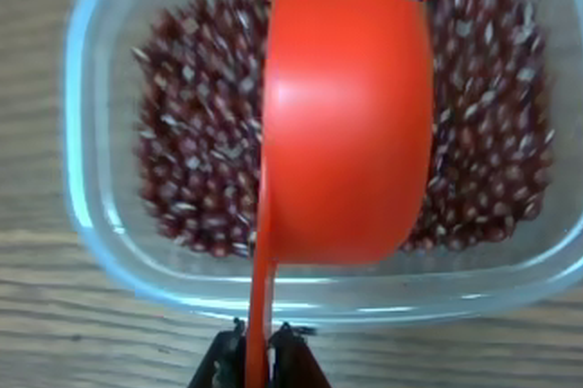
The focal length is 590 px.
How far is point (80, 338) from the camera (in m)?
0.25
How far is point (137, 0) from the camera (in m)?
0.18
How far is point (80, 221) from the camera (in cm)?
16.8
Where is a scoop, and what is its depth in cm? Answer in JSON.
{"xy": [348, 45], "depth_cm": 9.0}
